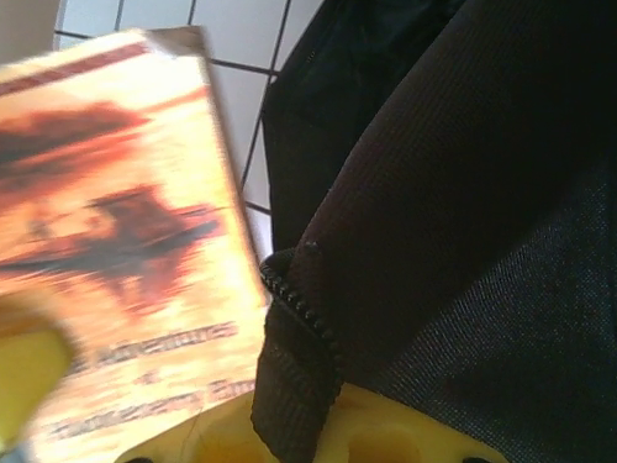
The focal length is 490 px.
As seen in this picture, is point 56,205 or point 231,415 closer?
point 231,415

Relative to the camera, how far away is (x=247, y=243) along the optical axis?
168 millimetres

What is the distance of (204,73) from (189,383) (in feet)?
0.36

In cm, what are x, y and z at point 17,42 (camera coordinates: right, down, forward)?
(-32.2, -20.9, 52.4)

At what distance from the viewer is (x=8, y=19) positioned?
51.2 centimetres

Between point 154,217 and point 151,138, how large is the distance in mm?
27

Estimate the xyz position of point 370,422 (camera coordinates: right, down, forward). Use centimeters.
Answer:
(0.9, 2.8, 7.3)

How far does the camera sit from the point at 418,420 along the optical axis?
0.240 feet

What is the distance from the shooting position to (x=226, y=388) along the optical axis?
18.0 cm

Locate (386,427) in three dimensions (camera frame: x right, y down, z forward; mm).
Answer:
(11, 29, 72)

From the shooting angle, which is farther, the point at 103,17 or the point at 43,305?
the point at 103,17

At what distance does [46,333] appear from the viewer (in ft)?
0.56

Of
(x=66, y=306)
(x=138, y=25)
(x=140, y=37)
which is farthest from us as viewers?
(x=138, y=25)

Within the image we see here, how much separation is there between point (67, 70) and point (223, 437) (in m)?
0.14

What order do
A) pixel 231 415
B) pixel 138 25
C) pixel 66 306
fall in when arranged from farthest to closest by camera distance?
pixel 138 25 > pixel 66 306 > pixel 231 415

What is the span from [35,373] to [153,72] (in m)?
0.11

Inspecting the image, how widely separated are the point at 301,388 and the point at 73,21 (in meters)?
0.55

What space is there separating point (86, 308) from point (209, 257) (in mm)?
48

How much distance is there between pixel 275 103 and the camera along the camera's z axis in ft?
0.76

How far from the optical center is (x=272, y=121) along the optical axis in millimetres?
236

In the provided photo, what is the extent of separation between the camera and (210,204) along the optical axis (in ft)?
0.54

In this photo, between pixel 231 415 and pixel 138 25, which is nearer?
pixel 231 415

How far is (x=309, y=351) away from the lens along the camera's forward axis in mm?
70
